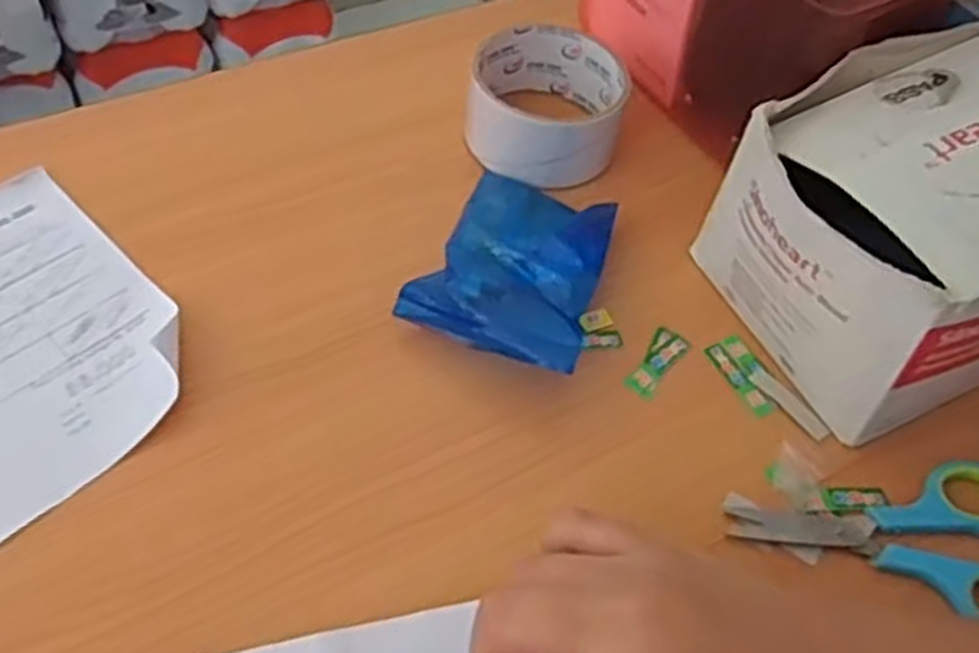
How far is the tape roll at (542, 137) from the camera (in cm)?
49.4
